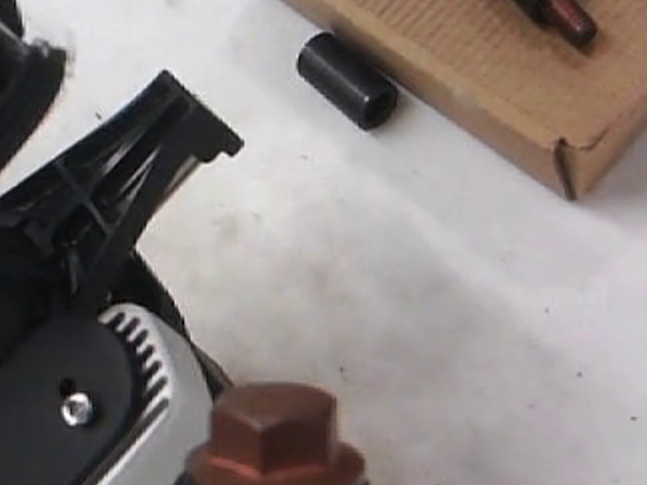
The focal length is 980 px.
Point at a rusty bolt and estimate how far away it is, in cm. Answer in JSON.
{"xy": [273, 451], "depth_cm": 10.4}
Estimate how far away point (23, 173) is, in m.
0.38
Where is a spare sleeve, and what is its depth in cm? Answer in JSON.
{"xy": [347, 79], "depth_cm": 32.2}
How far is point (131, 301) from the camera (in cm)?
23.4
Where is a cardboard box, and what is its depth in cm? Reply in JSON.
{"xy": [493, 115], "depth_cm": 27.3}
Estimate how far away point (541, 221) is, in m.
0.30
